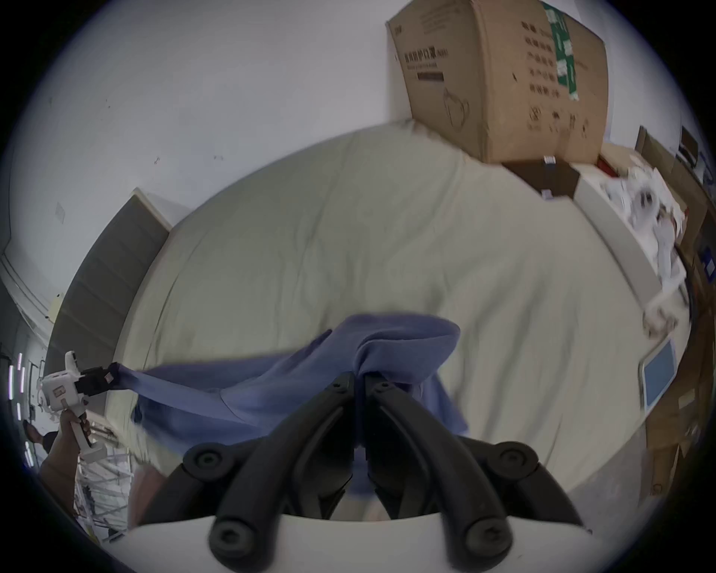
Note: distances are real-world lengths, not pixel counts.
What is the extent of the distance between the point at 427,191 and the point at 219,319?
0.469 m

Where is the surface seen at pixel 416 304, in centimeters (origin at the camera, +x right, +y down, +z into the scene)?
(7.2, 2.1, 25.5)

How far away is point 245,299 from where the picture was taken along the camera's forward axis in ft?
1.129

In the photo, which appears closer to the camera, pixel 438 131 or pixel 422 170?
pixel 422 170

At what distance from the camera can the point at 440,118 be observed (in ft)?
1.648

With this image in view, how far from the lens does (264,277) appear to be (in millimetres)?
361

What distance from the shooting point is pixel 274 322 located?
0.973 feet

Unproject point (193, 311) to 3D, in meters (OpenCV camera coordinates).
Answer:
(-0.368, 0.055, 0.380)

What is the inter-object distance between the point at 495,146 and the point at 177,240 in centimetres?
121.8

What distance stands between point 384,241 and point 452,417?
0.261 meters

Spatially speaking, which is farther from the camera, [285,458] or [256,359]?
[256,359]

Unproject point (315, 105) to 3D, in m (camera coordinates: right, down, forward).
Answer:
(-0.181, -0.779, 0.680)

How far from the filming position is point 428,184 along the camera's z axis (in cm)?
39.0

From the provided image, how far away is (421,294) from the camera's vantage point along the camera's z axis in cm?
26.0

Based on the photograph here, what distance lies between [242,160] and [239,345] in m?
0.960

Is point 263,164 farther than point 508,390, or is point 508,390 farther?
point 263,164

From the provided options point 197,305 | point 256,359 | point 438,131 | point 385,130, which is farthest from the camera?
point 385,130

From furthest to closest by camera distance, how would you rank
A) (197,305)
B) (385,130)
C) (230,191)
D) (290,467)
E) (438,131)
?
1. (230,191)
2. (385,130)
3. (438,131)
4. (197,305)
5. (290,467)

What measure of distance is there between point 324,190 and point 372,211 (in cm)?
18.1

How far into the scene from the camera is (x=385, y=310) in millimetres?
261

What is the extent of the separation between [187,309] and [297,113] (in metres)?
0.874

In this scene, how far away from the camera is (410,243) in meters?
0.312

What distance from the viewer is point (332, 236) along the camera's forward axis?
0.368 m
